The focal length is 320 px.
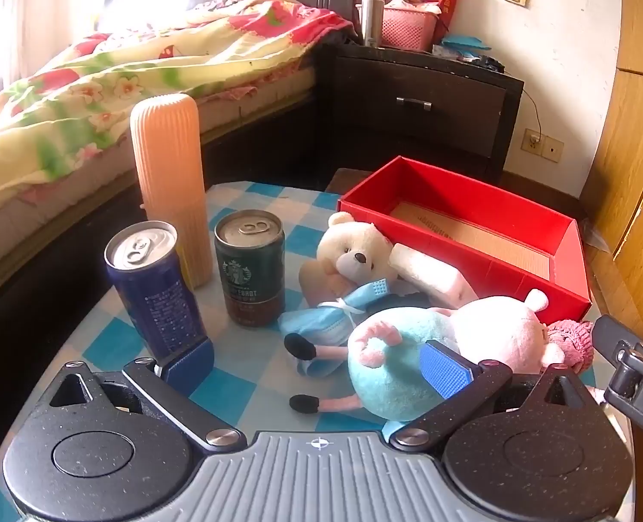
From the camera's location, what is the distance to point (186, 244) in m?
0.271

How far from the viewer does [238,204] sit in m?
0.447

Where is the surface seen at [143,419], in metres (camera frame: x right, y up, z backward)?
(-0.041, -0.037, -0.060)

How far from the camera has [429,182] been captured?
44.4 centimetres

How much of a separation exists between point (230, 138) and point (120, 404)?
550 millimetres

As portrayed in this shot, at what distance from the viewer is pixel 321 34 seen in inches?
26.53

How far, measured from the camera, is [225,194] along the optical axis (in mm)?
472

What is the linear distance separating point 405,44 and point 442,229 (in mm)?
715

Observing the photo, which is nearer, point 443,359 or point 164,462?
point 164,462

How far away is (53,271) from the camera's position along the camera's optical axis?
0.896 feet

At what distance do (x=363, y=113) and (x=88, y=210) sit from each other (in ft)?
2.328

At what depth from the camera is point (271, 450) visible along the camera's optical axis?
2.18 inches

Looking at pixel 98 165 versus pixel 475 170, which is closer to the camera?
pixel 98 165

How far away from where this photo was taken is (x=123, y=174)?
352 millimetres

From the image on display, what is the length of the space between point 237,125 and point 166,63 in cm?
19.1

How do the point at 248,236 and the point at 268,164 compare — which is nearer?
the point at 248,236

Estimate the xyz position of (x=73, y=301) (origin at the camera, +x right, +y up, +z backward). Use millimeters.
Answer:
(-295, -47, -296)

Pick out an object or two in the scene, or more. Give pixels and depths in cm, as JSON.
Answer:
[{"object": "pig plush", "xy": [493, 330], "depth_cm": 16.9}, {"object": "red box", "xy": [483, 275], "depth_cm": 28.4}]
